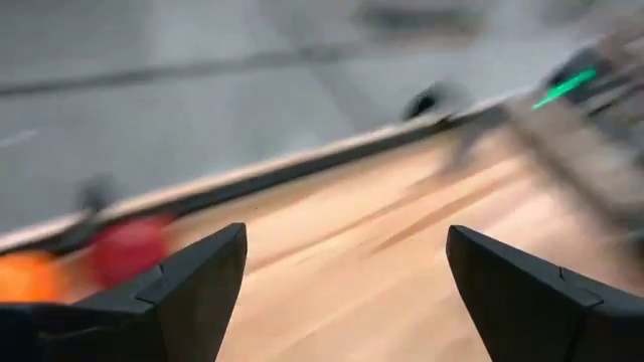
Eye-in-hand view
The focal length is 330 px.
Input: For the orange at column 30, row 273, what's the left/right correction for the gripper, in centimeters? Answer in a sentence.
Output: With respect to the gripper tips, the lateral displacement of the orange at column 30, row 273 is 26.3 centimeters to the left.
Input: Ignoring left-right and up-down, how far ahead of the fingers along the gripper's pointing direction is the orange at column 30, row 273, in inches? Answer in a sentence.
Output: Counting only the direction the gripper points, the orange at column 30, row 273 is ahead of the jaw tips by 5.4 inches.
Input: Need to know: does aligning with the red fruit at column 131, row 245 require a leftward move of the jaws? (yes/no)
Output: Yes
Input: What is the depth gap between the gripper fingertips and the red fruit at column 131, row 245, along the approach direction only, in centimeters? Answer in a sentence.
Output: The remaining forward travel before the fingers are even with the red fruit at column 131, row 245 is 16.3 centimeters.
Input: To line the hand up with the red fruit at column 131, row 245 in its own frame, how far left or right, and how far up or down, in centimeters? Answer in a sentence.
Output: To line the gripper up with the red fruit at column 131, row 245 in its own frame, it should move 18.8 centimeters to the left and 10.0 centimeters down.
